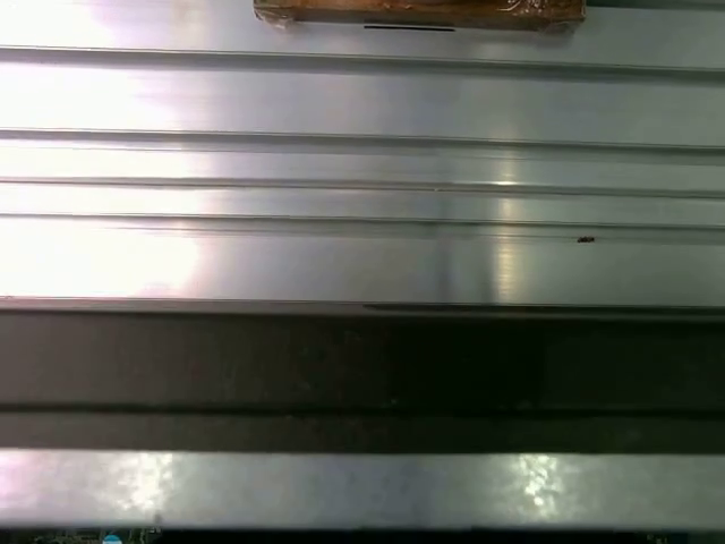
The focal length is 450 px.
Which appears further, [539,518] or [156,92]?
[156,92]

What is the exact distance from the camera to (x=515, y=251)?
227mm

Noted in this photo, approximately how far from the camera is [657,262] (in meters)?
0.230

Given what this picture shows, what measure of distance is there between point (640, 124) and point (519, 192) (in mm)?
71

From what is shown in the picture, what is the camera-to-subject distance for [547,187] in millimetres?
225

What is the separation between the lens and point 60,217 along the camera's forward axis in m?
0.219

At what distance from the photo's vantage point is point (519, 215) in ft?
0.740

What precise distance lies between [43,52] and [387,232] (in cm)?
18.6

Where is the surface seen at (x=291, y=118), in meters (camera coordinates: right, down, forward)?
(-0.033, -0.076, 0.217)

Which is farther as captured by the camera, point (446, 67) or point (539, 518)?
point (446, 67)

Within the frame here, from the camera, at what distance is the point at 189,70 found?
0.703 ft

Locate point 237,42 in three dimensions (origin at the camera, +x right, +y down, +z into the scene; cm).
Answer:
(-5.9, -11.2, 21.4)

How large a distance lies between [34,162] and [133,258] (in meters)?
0.066

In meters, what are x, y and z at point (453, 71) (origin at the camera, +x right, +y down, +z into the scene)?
(0.046, -0.100, 0.218)

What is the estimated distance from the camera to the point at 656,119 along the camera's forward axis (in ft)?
0.738

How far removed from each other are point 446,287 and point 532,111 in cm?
9.7

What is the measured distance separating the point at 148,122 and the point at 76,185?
0.047 m

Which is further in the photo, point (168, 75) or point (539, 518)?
point (168, 75)

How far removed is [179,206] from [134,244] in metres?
0.029

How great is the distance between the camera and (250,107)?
0.709ft

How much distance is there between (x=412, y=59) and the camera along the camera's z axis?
0.711ft
